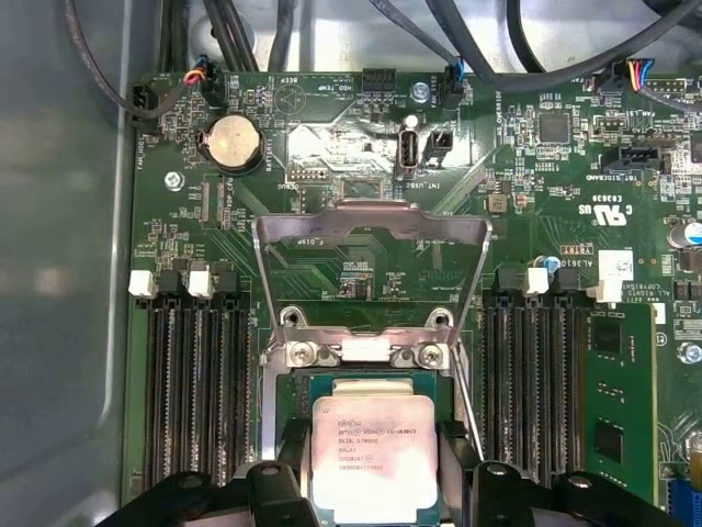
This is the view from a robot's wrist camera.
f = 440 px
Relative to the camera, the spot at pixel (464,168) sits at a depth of 166 millimetres.
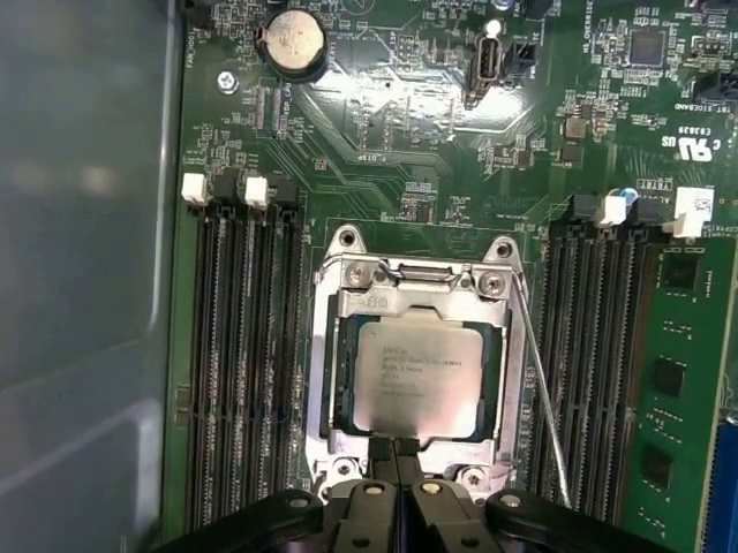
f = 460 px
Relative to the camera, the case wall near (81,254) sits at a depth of 117 millimetres.
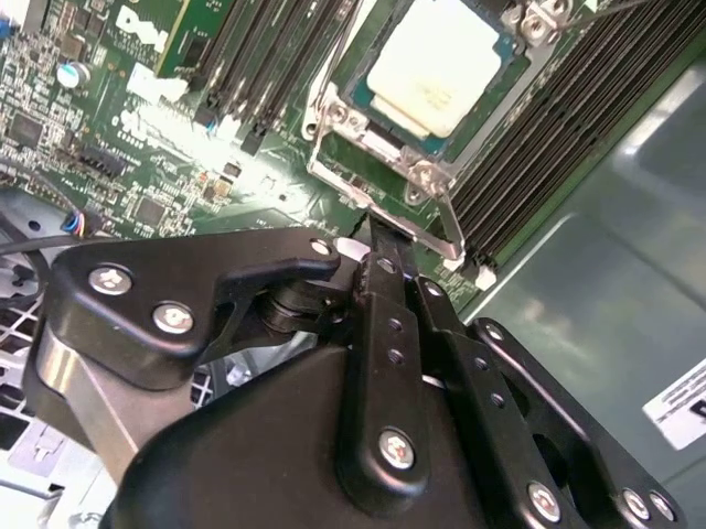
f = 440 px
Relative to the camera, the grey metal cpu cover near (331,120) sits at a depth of 182 millimetres.
